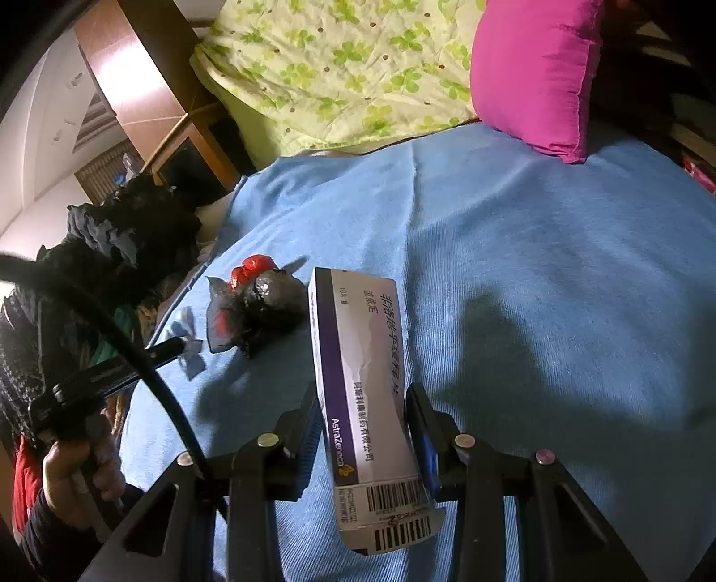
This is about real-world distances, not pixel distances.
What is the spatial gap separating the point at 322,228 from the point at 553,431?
35.6 centimetres

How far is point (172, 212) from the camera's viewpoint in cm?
66.3

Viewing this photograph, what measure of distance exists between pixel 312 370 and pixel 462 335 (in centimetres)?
11.1

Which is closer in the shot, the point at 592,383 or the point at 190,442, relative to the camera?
the point at 190,442

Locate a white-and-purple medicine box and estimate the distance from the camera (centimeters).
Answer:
(362, 381), 10.4 centimeters

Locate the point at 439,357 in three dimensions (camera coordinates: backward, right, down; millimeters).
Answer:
(-161, 46, 25)

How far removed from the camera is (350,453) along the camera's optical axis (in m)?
0.089

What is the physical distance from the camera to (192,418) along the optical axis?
0.236 m

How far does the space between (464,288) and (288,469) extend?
16.3 centimetres

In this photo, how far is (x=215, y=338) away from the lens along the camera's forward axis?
0.227 m

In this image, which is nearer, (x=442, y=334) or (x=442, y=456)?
(x=442, y=456)

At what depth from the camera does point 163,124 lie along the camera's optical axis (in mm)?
664

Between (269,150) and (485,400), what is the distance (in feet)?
3.730

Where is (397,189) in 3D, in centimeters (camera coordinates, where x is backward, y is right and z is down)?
(-34.4, 4.8, -17.1)

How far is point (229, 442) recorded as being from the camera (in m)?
0.194

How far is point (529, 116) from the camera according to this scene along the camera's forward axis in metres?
0.253

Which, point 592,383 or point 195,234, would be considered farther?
point 195,234

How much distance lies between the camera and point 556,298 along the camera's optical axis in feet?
0.484
